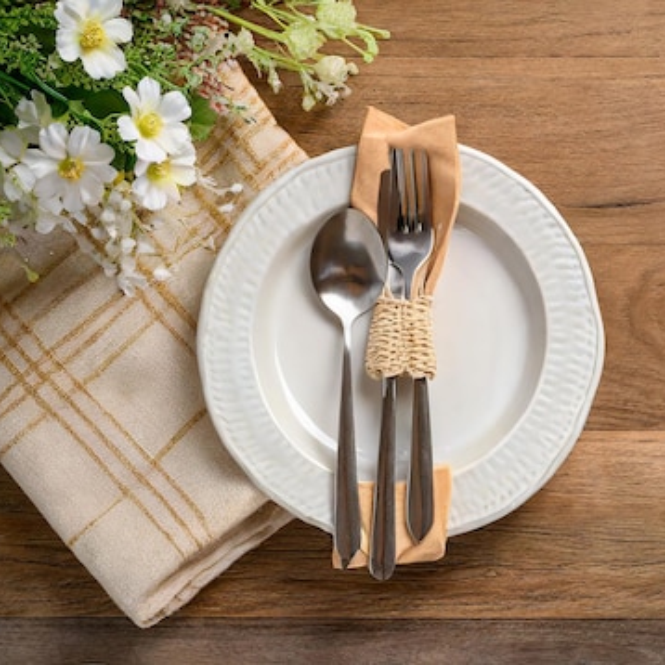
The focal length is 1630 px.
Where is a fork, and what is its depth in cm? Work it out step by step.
Pixel: (411, 260)
Opposite edges: (411, 153), (418, 539)
Apparent size = sqrt((418 - 411)^2 + (539 - 153)^2) = 386 px
Physical size: about 21.9 cm
Distance = focal length * physical size / apparent size = 1630 * 21.9 / 386 = 92.5 cm
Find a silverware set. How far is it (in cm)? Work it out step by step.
Pixel: (352, 298)
Opposite edges: (378, 576), (392, 149)
Apparent size = sqrt((392 - 378)^2 + (576 - 149)^2) = 427 px
Physical size: about 24.2 cm
Distance = focal length * physical size / apparent size = 1630 * 24.2 / 427 = 92.4 cm
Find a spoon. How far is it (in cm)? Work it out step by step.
Pixel: (348, 301)
Opposite edges: (348, 208), (348, 565)
Apparent size = 565 - 208 = 357 px
Physical size: about 20.2 cm
Distance = focal length * physical size / apparent size = 1630 * 20.2 / 357 = 92.2 cm
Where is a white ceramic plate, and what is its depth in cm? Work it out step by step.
Pixel: (476, 344)
Opposite edges: (197, 348), (602, 344)
Apparent size = sqrt((602 - 197)^2 + (348 - 344)^2) = 405 px
Physical size: about 23.0 cm
Distance = focal length * physical size / apparent size = 1630 * 23.0 / 405 = 92.6 cm
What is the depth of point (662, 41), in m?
0.99
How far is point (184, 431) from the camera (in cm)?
93.7
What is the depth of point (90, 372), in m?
0.94
